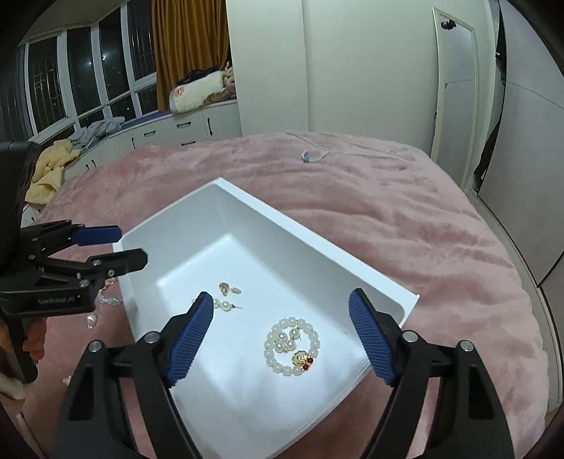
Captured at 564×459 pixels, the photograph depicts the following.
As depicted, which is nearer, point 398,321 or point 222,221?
point 398,321

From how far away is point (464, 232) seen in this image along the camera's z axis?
266 mm

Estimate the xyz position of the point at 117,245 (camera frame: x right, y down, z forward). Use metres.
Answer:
(-0.210, 0.015, 0.218)

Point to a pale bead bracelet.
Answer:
(293, 346)

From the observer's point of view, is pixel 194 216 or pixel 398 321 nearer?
pixel 398 321

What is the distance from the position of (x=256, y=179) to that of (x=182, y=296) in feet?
0.926

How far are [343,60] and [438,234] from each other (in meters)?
1.078

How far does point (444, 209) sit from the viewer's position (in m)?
0.318

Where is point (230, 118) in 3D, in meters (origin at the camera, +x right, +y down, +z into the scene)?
(-0.363, -0.824, 1.347)

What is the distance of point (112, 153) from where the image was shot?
1.485 meters

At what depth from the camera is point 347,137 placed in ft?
1.989

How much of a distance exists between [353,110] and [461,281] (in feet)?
3.734

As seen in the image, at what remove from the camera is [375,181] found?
1.374ft

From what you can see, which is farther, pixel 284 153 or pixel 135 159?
pixel 135 159

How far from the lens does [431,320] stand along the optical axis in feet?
0.624

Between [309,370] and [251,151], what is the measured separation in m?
0.526

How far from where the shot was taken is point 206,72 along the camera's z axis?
3.914ft

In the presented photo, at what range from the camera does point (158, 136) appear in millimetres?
1446
